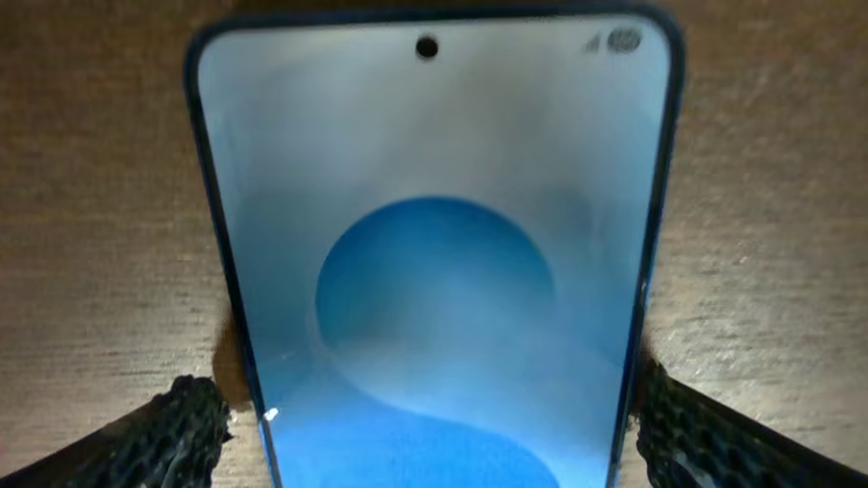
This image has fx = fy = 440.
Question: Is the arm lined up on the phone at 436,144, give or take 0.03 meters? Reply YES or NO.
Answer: NO

